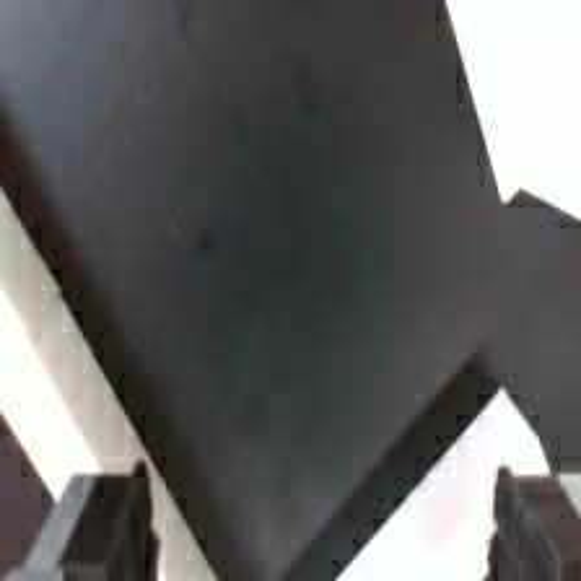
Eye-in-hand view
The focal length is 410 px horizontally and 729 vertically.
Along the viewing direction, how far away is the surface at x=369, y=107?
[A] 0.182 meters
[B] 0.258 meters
A

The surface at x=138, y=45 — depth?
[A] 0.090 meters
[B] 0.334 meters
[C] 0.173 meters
C

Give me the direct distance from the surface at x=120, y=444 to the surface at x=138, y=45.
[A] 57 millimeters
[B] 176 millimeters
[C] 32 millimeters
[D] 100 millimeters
D

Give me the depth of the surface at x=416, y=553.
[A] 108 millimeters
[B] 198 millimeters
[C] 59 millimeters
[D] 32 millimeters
B

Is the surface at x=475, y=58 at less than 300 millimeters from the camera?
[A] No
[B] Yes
B

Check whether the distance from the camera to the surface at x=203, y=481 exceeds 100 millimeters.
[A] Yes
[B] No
A

